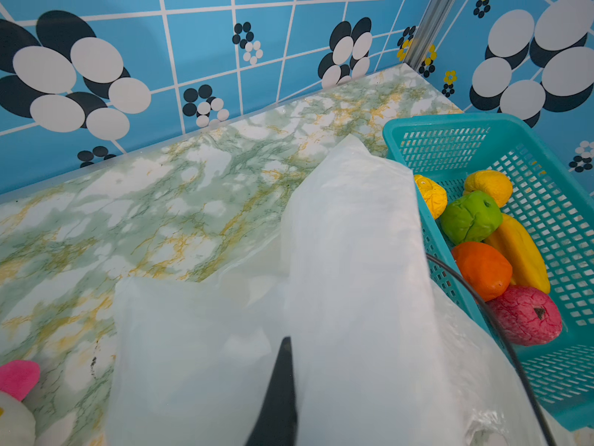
Relative to the camera, point x=79, y=175 sits at a depth of 38 cm.
The depth of point x=135, y=94 is 37 cm.
Measured from the camera, point x=175, y=259 is 34 cm away.
Measured from the camera, point x=9, y=191 is 36 cm away.
Measured point to point, point x=79, y=175 and point x=135, y=94 are 15 cm apart.
Relative to the camera, point x=24, y=101 sits at a depth of 30 cm.
